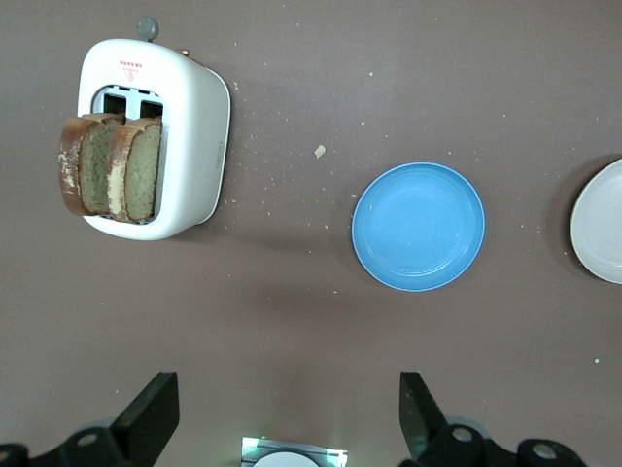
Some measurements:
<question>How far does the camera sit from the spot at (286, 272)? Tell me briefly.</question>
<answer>Estimated at 617 mm.</answer>
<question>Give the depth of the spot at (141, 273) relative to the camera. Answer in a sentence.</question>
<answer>I'd say 629 mm.</answer>
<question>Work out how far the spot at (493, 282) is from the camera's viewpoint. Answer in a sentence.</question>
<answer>It's about 604 mm away.</answer>
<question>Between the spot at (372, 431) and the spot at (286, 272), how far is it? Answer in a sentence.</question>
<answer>My estimate is 335 mm.</answer>
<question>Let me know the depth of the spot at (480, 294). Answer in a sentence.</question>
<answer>Its depth is about 609 mm.</answer>
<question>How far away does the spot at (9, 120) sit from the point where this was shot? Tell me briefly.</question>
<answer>581 mm.</answer>
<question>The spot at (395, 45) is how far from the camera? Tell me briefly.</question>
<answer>531 mm from the camera.</answer>
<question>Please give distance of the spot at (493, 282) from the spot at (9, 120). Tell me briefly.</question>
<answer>Approximately 804 mm.</answer>
